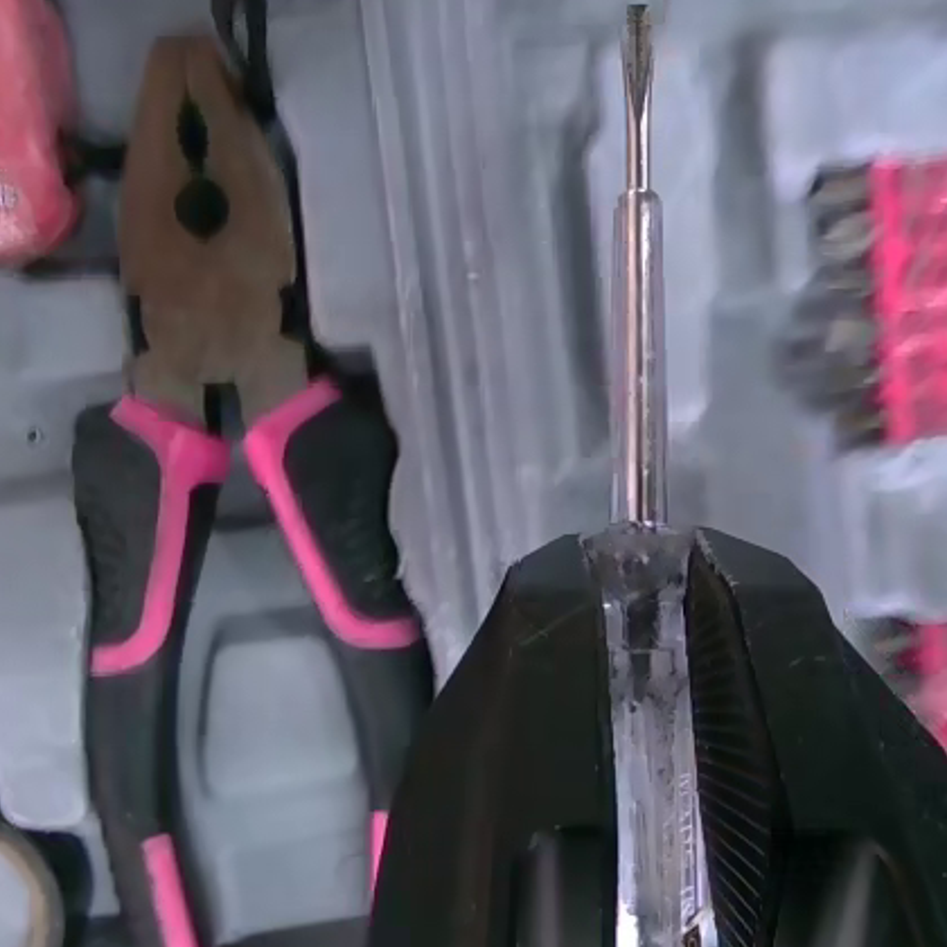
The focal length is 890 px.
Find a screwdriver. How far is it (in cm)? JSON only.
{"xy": [657, 751], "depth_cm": 9.6}
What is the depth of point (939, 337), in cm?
15.0
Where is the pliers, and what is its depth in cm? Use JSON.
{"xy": [210, 269], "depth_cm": 13.8}
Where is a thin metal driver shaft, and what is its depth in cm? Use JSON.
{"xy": [636, 301], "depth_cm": 9.9}
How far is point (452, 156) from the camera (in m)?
0.139
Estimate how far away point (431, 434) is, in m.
0.141
